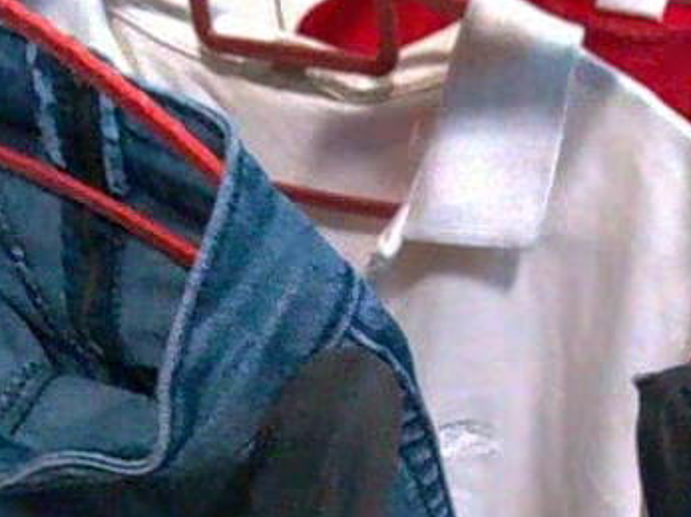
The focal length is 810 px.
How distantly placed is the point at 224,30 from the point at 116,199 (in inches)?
4.23

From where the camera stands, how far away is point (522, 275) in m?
0.288

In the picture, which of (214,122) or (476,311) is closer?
(214,122)

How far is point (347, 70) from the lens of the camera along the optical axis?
0.292m

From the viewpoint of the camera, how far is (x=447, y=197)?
26.8cm

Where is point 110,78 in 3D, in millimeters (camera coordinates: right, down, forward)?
(-51, -40, 192)

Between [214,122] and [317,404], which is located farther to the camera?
[214,122]

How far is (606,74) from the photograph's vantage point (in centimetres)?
25.1

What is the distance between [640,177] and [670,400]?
0.619ft

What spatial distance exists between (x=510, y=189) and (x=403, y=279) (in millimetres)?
58

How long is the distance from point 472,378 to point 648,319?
0.076m

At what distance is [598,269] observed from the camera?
27.6 cm

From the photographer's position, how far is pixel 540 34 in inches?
9.74

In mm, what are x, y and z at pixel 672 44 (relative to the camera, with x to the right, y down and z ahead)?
(135, -89, 331)

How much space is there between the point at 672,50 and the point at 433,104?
12.3 cm

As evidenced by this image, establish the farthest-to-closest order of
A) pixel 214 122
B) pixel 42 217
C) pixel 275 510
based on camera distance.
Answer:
pixel 42 217, pixel 214 122, pixel 275 510

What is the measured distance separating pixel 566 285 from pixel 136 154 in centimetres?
15.3

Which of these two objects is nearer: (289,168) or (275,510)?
(275,510)

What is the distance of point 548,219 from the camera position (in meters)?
0.274

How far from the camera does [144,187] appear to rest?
219 mm

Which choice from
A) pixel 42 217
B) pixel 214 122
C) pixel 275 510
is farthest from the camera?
pixel 42 217

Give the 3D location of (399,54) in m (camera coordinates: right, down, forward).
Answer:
(0.019, -0.070, 0.289)

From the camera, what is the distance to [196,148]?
0.184 m
